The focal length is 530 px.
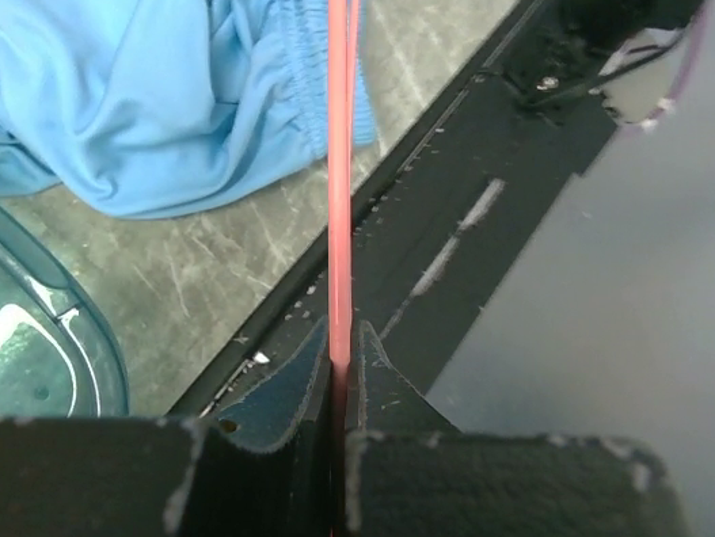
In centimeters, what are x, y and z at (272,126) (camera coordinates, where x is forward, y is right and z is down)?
(33.9, -5.4, -9.0)

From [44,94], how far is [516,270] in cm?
34.0

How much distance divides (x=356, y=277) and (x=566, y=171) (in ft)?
0.674

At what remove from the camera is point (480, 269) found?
1.354ft

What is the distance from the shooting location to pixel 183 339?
1.155 ft

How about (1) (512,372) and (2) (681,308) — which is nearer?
(1) (512,372)

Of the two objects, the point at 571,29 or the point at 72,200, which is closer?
the point at 72,200

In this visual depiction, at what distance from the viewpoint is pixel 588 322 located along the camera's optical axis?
439 mm

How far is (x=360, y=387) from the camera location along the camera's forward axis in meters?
0.094

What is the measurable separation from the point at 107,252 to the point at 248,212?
3.69 inches

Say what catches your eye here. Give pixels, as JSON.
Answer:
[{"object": "thin pink hanger", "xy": [341, 170]}]

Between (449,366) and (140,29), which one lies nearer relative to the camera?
(140,29)

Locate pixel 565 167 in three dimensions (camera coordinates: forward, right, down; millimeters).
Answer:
(441, 175, -85)

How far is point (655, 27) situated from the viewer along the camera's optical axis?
1.253ft

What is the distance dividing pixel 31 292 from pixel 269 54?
0.189 meters

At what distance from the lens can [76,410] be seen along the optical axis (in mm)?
330

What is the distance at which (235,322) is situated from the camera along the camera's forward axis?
36.2cm

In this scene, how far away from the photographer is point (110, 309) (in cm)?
34.1
